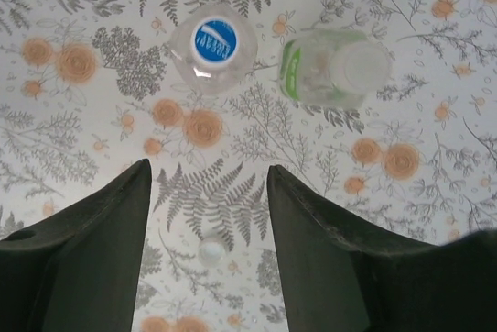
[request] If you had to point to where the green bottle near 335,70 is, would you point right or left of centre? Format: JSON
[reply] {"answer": "right"}
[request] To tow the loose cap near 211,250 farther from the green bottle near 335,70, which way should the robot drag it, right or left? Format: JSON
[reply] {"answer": "left"}
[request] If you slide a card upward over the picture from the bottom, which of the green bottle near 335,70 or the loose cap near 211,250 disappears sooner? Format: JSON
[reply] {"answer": "the loose cap"}
